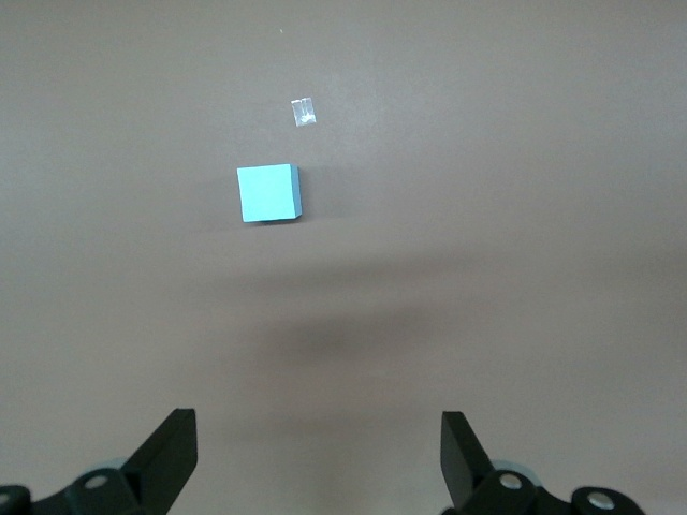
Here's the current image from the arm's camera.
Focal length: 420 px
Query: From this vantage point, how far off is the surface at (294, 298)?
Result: 0.539 meters
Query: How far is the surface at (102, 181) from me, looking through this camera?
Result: 0.505 meters
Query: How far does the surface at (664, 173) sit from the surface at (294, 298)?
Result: 0.483 meters
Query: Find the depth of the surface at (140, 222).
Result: 0.517 meters
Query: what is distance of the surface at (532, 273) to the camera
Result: 0.531 meters
